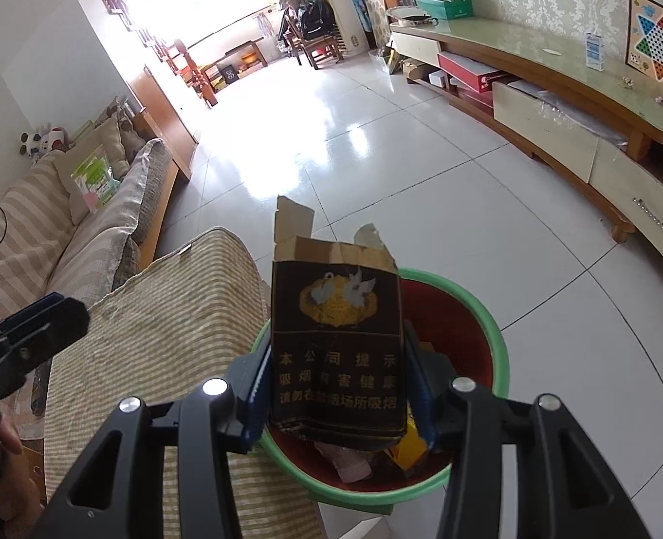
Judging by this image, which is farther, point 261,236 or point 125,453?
point 261,236

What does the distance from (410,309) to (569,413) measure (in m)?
0.293

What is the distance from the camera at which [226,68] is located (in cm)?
340.9

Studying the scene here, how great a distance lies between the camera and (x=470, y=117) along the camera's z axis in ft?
3.718

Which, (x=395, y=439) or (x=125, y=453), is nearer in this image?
(x=125, y=453)

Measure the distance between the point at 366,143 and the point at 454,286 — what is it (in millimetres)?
1146

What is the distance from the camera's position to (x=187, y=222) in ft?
4.685

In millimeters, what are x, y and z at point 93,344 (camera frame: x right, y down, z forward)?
(-427, 141, 401)

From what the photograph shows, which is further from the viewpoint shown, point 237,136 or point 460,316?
point 237,136

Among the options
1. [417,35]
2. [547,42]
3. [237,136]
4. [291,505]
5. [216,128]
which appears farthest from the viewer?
[216,128]

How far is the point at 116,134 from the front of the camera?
3.913 feet

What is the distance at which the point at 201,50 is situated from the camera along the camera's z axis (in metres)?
3.064

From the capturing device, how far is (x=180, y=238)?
1362 mm

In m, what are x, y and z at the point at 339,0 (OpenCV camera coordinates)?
(0.052, -2.413, 1.888)

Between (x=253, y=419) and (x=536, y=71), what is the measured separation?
1.001 meters

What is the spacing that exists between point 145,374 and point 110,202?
1.152 meters

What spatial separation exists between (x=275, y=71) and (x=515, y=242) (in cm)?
339.7

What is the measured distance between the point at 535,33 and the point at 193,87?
3.333 meters

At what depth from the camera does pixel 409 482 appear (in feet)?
0.661

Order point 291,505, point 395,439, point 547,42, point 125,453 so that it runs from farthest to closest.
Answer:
point 547,42
point 291,505
point 395,439
point 125,453

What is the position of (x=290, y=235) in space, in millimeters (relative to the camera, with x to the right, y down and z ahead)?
(-14, -12, 104)

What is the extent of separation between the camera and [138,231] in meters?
1.019

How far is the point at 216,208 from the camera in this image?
4.556 ft
